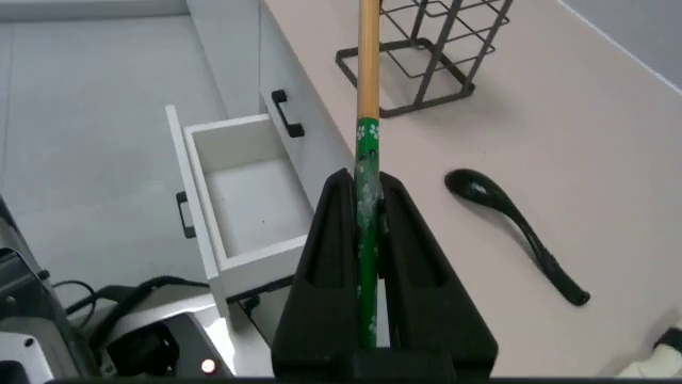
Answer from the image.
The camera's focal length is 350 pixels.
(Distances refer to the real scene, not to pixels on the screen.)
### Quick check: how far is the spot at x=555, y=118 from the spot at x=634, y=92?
18.5 centimeters

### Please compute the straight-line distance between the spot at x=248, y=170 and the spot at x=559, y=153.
59.7 centimeters

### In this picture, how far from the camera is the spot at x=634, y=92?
49.9 centimeters

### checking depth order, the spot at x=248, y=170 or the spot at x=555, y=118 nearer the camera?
The spot at x=555, y=118

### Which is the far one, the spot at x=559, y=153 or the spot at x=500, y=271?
The spot at x=559, y=153

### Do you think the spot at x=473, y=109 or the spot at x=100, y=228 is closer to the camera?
The spot at x=473, y=109

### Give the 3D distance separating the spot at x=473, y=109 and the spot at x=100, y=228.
111.9 centimeters

